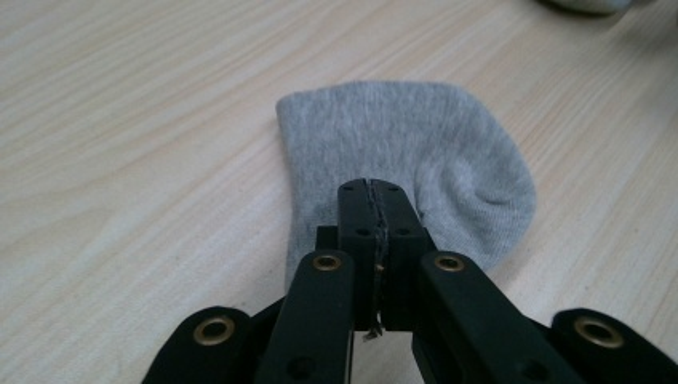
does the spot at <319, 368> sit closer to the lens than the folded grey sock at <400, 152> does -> yes
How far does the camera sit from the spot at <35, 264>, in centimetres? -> The spot at <35, 264> sits about 11.6 cm away.
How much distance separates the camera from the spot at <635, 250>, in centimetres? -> Close to 12.8 cm.
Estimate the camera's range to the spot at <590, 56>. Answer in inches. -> It's about 7.1 in away.
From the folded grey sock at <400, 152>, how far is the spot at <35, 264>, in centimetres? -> Close to 12.9 cm.
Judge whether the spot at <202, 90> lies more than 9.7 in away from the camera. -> no
